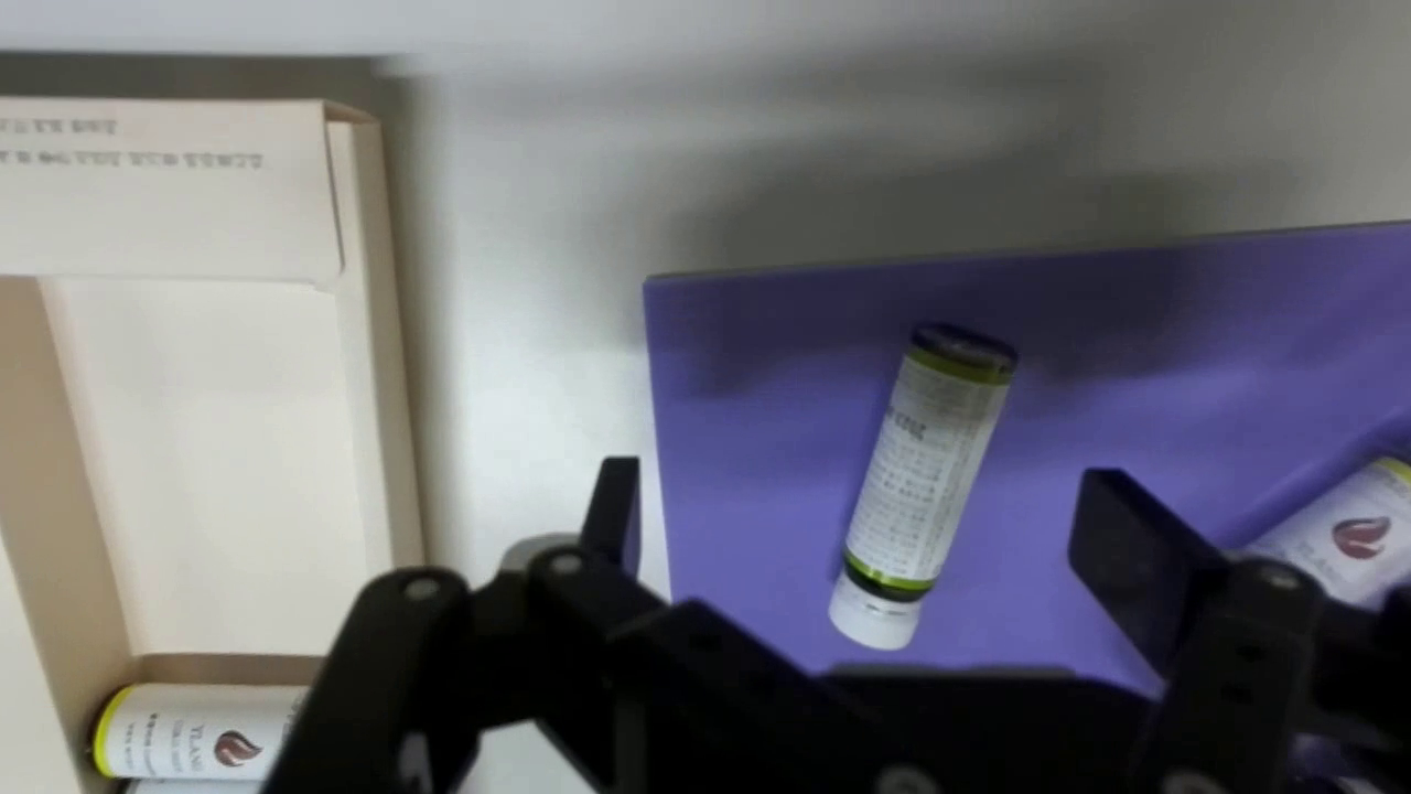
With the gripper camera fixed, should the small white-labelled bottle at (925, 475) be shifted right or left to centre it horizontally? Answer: left
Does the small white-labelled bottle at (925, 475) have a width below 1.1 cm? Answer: no
